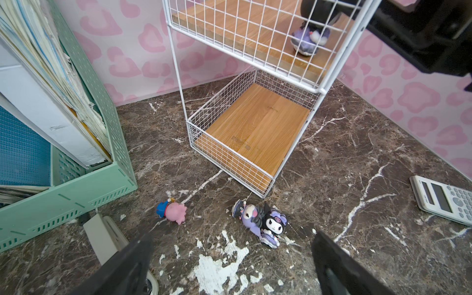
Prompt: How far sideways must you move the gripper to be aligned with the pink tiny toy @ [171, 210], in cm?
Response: 10.3 cm to the left

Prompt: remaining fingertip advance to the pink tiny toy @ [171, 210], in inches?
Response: 5.8 in

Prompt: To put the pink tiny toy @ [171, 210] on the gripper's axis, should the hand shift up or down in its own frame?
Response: down

